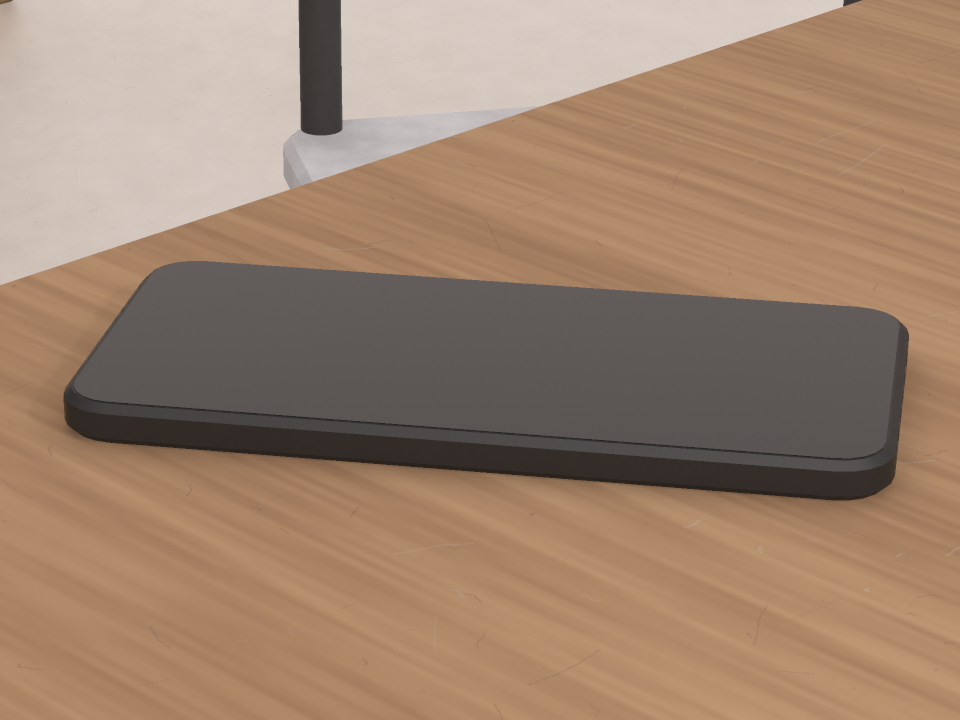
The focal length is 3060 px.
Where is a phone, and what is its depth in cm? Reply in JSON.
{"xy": [501, 379], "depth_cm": 57.9}
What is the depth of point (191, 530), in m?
0.539
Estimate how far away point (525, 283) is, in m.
0.645
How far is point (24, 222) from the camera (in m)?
3.160
